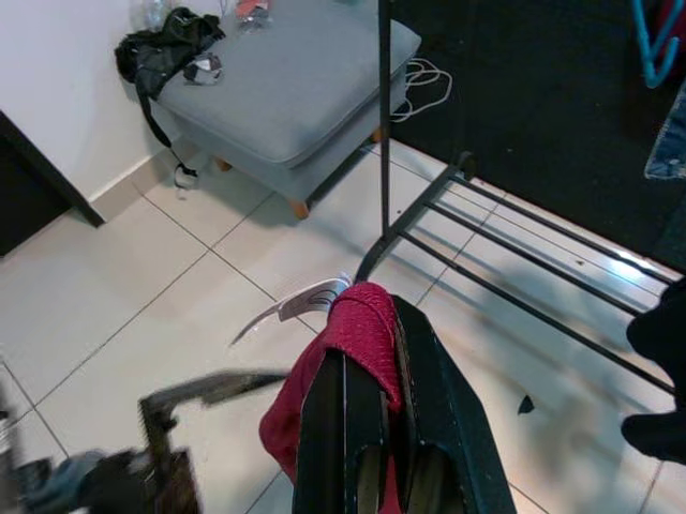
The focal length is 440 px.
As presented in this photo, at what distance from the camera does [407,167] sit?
4.043ft

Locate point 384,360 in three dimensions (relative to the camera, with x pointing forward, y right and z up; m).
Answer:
(0.077, 0.007, -0.019)

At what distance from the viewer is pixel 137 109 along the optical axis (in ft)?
3.76

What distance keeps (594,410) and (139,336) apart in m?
1.00

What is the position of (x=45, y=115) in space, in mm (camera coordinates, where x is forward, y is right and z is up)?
(992, -689, 316)

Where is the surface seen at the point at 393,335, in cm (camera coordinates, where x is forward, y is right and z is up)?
(8.3, 1.0, -1.6)

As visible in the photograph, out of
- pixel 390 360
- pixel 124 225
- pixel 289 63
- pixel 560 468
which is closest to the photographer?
pixel 390 360

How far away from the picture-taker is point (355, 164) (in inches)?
49.73

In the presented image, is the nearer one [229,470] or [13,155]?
[229,470]

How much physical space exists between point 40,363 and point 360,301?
3.928 feet

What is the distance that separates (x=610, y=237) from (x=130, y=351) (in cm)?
116.0

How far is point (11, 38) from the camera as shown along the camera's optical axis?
875 mm

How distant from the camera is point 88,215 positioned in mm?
1202

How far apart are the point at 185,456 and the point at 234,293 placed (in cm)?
80.2

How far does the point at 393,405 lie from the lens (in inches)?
2.81

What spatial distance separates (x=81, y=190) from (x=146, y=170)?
0.581 feet

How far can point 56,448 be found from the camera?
90.6cm

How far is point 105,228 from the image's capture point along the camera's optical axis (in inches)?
48.20

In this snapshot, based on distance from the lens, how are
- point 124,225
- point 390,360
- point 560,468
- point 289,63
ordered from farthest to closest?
point 124,225
point 289,63
point 560,468
point 390,360

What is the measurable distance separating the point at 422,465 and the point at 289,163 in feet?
2.82

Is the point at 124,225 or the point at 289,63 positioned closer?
the point at 289,63

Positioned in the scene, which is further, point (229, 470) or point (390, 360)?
point (229, 470)

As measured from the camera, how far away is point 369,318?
8.3 centimetres
